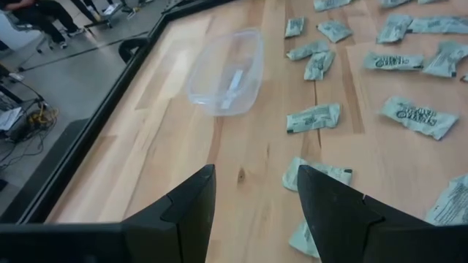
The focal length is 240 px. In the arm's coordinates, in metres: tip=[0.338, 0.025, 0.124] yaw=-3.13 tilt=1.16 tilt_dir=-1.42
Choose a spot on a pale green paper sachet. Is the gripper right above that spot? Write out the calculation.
Pale green paper sachet: pixel (428, 121)
Spot straight below the gripper: (295, 258)
Error right in the picture ~ 0.144 m
Error up in the picture ~ 0.099 m
Picture right, in the arm's axes = (cos(yaw), sin(yaw)) = (cos(-3.13), sin(-3.13)) = (-1.000, -0.012)
Picture up, in the arm's axes = (-sin(yaw), cos(yaw)) = (0.012, -1.000)
Move = error right * picture right + error up * picture up = 0.144 * (-1.000, -0.012) + 0.099 * (0.012, -1.000) = (-0.143, -0.101) m
Target = tip + move = (0.338, 0.025) + (-0.143, -0.101) = (0.195, -0.076) m
Distance to move = sqrt((-0.143)**2 + (-0.101)**2) = 0.175 m
Lined up (within 0.02 m)? 0.175 >= 0.02, so no
